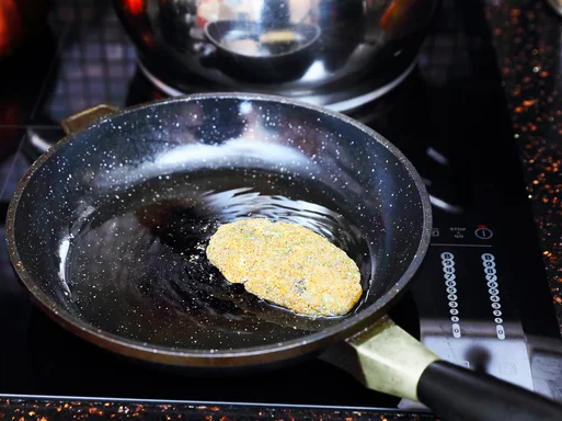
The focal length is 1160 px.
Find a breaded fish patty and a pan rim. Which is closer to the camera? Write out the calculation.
Breaded fish patty: at (286, 265), depth ≈ 82.6 cm
Pan rim: at (242, 352), depth ≈ 70.8 cm
Compare the depths: 70.8 < 82.6
Closer to the camera: pan rim
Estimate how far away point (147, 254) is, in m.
0.858
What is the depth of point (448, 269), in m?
0.837
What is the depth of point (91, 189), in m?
0.925
